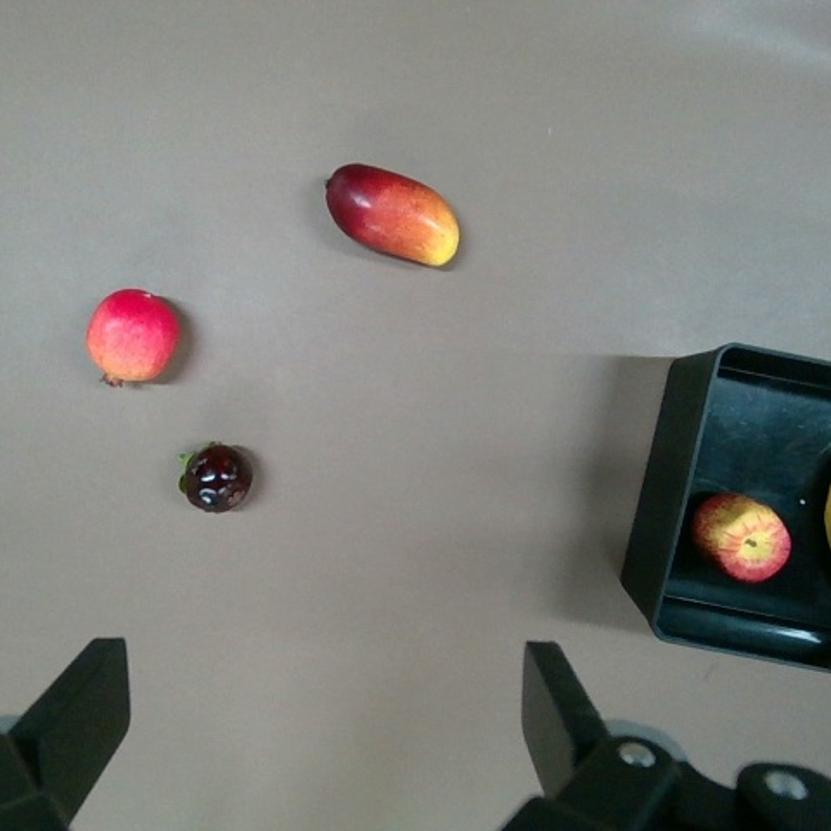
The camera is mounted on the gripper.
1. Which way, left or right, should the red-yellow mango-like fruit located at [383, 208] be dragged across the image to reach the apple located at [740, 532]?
right
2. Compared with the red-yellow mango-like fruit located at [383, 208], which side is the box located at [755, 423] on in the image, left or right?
right
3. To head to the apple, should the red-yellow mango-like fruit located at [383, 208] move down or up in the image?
down
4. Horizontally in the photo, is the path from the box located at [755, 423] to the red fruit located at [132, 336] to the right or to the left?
left
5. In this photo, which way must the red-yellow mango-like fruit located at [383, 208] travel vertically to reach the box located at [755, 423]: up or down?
down
